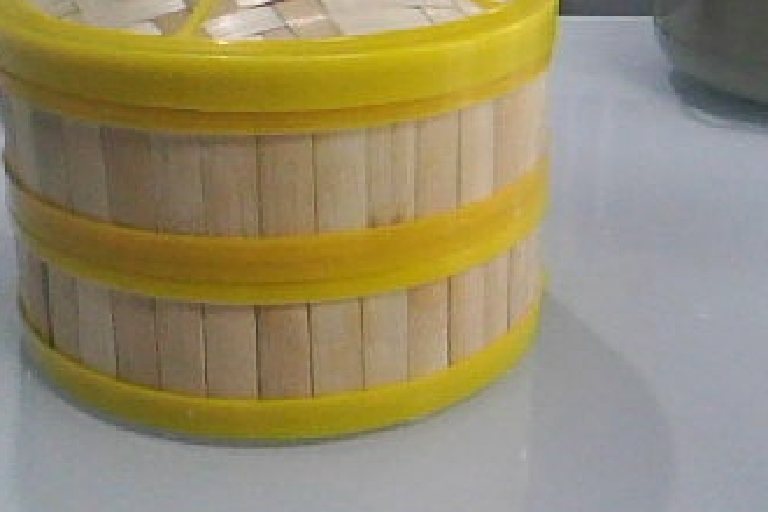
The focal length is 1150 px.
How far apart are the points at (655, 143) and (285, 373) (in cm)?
37.1
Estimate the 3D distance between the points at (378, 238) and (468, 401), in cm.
8.3
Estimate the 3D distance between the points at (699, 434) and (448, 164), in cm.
13.5
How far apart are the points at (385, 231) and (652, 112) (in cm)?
40.9
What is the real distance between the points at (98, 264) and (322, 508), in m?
0.11
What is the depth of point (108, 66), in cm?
35.9
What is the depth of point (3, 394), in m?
0.43
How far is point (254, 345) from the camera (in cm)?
38.7
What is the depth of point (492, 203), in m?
0.40
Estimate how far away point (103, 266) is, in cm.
39.1
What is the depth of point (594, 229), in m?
0.57
